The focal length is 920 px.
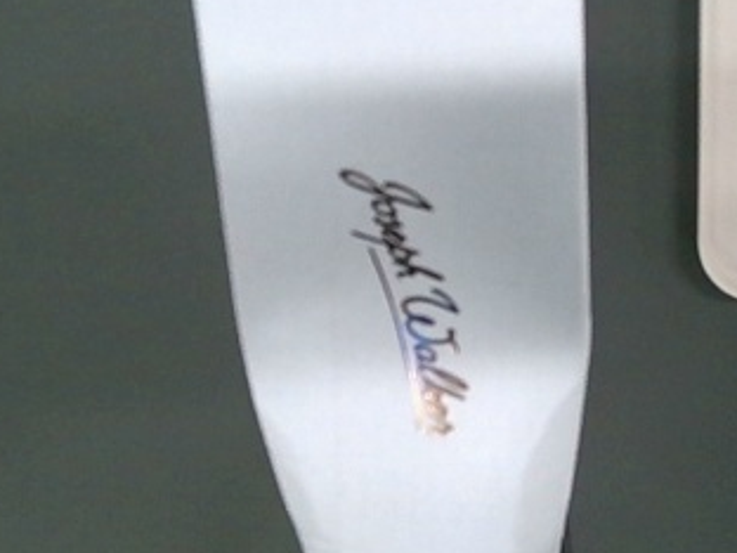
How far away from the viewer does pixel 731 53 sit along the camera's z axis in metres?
0.410

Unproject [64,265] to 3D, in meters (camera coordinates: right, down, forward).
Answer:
(-0.149, -0.006, 0.487)

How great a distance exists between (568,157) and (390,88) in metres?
0.020

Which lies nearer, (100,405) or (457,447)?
(457,447)

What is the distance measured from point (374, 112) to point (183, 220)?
388mm

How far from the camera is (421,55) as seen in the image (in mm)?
92

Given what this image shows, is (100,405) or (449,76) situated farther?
(100,405)

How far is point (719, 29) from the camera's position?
1.335 feet

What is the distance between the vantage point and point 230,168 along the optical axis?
0.097 metres

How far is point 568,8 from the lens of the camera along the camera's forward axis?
0.294ft

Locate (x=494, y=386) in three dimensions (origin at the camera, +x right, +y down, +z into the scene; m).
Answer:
(0.014, 0.012, 0.102)

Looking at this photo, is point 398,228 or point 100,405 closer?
point 398,228

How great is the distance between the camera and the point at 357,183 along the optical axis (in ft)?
0.315

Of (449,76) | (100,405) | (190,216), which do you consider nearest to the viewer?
(449,76)

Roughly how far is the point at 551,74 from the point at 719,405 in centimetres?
42.4

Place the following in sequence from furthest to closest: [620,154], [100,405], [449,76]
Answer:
[100,405]
[620,154]
[449,76]

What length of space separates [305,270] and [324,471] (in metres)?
0.024

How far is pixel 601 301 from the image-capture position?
45.7 centimetres

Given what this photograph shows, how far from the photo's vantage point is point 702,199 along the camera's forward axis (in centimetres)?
43.3

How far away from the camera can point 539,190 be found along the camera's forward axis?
9.5 cm

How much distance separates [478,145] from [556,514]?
47 millimetres

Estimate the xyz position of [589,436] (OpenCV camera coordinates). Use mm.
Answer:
(117, 85, 477)
